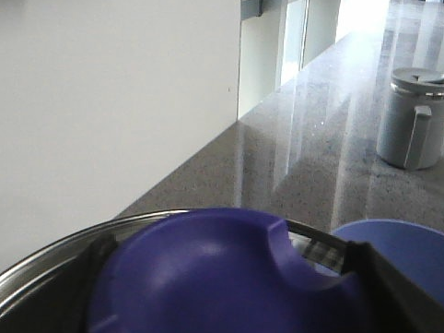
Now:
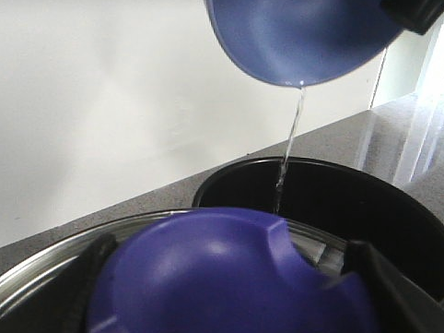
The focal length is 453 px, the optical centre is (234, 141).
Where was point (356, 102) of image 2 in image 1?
[223, 116]
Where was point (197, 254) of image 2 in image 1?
moved
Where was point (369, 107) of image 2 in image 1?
[237, 118]
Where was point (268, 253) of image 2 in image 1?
moved
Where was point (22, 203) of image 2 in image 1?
out of view
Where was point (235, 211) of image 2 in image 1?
on the gripper
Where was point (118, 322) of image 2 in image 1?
on the gripper
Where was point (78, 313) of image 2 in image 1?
on the gripper
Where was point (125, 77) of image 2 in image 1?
out of view
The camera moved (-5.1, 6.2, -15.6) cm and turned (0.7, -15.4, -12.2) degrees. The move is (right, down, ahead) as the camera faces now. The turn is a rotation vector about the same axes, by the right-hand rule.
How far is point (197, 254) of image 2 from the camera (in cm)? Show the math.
In image 1: it moved, so can't triangulate
Depth ≈ 9.9 cm
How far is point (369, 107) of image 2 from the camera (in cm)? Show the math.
In image 1: (237, 118)
Lens distortion: small
Corrected for the turn = (237, 118) rotated by (-0.7, 15.4, 12.2) degrees = (366, 137)
Shift in y = 137 − 107 = 30 px
Pixels from centre = 137 − 141 = -4 px
Depth = (focal length × move down − pixels from centre × move ahead) ÷ shift = (453 × 6.2 − (-4) × (-15.6)) ÷ 30 = (2808.6 − 62.4) ÷ 30 = 2746.2 ÷ 30 = 91.5 cm
